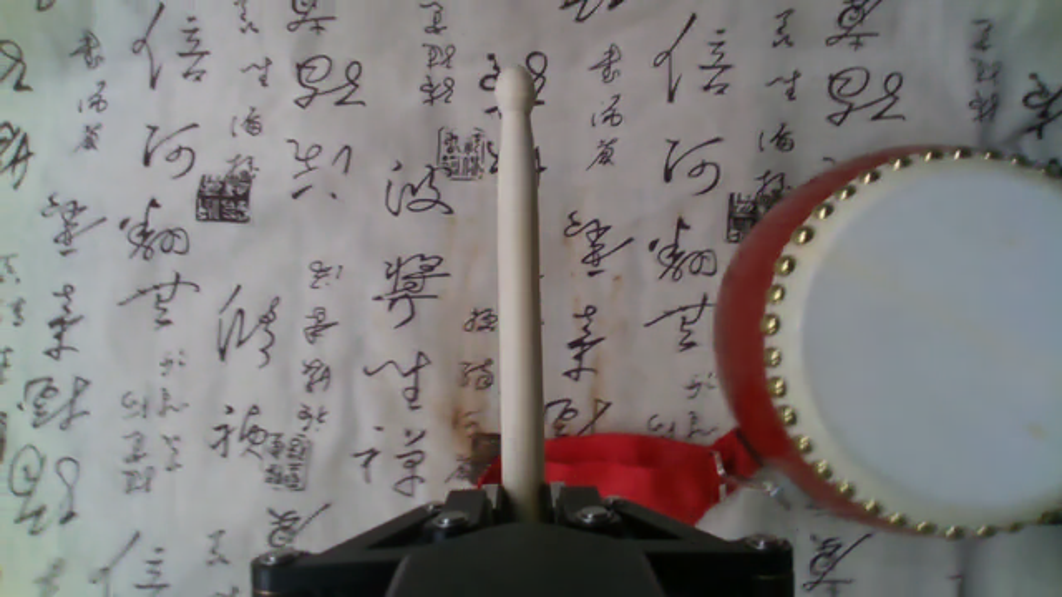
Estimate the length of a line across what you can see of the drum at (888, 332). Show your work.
Physical span ≈ 16.0 cm
Opposite edges: (888, 151), (888, 528)
Apparent span = 528 − 151 = 377 px
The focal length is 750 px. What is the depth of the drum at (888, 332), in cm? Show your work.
Distance from the camera = focal length × physical span ÷ apparent span = 750 × 16.0 ÷ 377 = 31.8 cm
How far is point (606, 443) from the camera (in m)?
0.415
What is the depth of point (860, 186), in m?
0.316
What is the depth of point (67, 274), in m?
0.439
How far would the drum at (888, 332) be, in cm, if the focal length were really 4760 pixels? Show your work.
Distance from the camera = focal length × physical span ÷ apparent span = 4760 × 16.0 ÷ 377 = 202.0 cm
